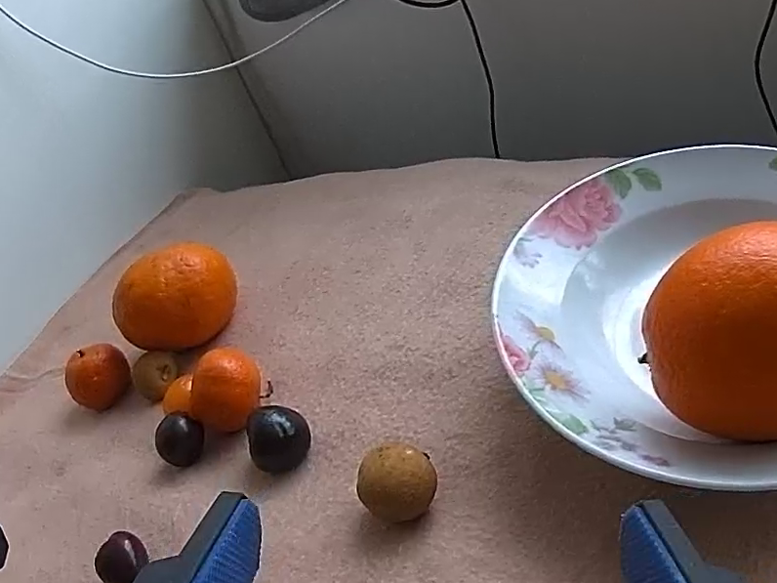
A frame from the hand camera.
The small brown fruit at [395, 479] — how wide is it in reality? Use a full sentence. To grasp the small brown fruit at [395, 479], the gripper must open about 26 mm.
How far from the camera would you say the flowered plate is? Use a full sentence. The z-distance from the camera to the flowered plate is 238 mm.
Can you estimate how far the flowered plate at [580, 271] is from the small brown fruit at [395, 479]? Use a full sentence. A straight line from the small brown fruit at [395, 479] to the flowered plate at [580, 271] would be 114 mm long.
